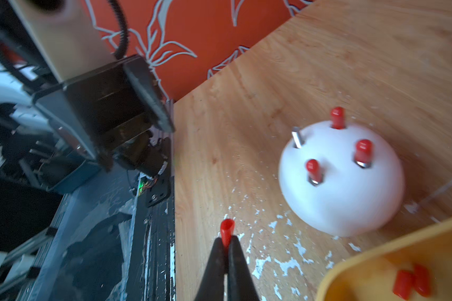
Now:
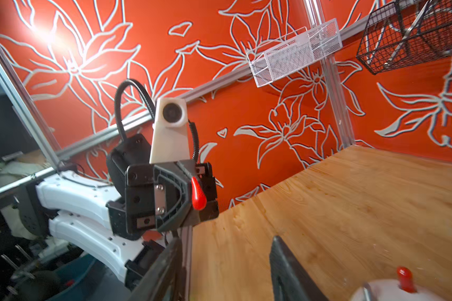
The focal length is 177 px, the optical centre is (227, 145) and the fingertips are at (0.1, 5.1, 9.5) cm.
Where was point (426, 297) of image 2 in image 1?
[353, 131]
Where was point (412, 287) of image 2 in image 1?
[342, 124]
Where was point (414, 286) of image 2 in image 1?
[345, 123]
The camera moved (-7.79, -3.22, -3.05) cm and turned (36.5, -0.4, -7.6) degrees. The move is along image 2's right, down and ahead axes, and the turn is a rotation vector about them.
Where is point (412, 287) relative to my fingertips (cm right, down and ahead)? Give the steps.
In image 1: (342, 124)
Lens distortion: small
Corrected for the turn = (342, 124) rotated by (-36.5, 0.4, 7.6) degrees = (358, 266)
Parallax in x = 358 - 412 = -54 px
Pixels from centre = 358 - 227 = 131 px
Depth = (focal length * move right - pixels from centre * move ahead) / parallax = (177 * (-7.79) - 131 * (-3.05)) / (-54) = (-1378.83 - (-399.55)) / (-54) = -979.28 / (-54) = 18.1 cm
Right of the camera: about 18.9 cm
Down from the camera: about 13.5 cm
Offset = (right, down, depth) - fingertips = (18.9, 13.5, 18.1) - (0.1, 5.1, 9.5) = (18.8, 8.4, 8.6) cm
Between the fingers? no
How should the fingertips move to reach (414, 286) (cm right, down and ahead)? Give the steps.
In image 1: (345, 123)
Lens distortion: small
Corrected for the turn = (345, 123) rotated by (-36.5, 0.4, 7.6) degrees = (361, 265)
Parallax in x = 361 - 414 = -53 px
Pixels from centre = 361 - 227 = 134 px
Depth = (focal length * move right - pixels from centre * move ahead) / parallax = (177 * (-7.79) - 134 * (-3.05)) / (-53) = (-1378.83 - (-408.7)) / (-53) = -970.13 / (-53) = 18.3 cm
Right of the camera: about 19.4 cm
Down from the camera: about 13.6 cm
Offset = (right, down, depth) - fingertips = (19.4, 13.6, 18.3) - (0.1, 5.1, 9.5) = (19.3, 8.5, 8.8) cm
Between the fingers? no
